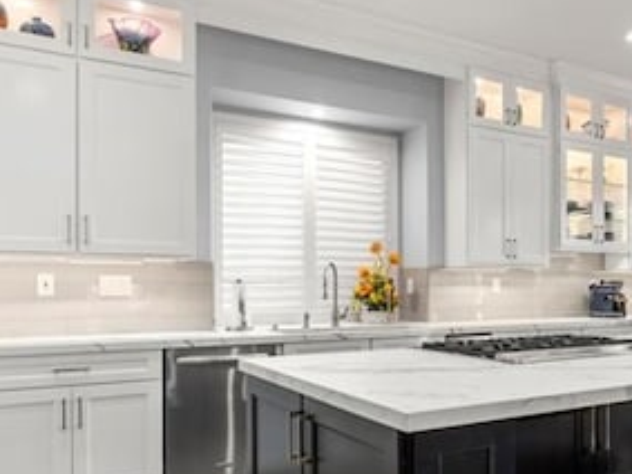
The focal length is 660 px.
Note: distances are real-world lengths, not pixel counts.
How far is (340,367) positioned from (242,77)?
2.71m

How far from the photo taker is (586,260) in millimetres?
5789

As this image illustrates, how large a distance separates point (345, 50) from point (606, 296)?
301cm

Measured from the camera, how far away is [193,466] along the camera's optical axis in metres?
3.73

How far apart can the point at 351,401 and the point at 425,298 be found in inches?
138

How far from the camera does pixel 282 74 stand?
4525mm

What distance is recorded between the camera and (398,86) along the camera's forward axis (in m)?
4.89

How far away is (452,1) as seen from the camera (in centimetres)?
421

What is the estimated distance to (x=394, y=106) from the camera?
487 centimetres

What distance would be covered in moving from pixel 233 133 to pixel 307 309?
1313mm

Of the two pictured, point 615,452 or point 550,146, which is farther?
point 550,146

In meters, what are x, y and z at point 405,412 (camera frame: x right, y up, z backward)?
(0.19, -0.38, -1.38)

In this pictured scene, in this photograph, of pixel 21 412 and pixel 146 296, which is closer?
pixel 21 412

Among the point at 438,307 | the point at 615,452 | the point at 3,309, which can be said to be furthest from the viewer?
the point at 438,307

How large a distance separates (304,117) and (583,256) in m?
2.85

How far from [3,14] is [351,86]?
1979 millimetres

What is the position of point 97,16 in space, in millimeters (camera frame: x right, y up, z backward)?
(-1124, 1172, -4072)

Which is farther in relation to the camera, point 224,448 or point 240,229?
point 240,229

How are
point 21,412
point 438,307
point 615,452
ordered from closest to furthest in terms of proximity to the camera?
1. point 615,452
2. point 21,412
3. point 438,307

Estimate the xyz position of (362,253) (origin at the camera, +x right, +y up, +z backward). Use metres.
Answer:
(0.39, -0.14, -5.11)

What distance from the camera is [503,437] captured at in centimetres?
153

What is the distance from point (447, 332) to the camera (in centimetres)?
443

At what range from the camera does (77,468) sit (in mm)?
3504
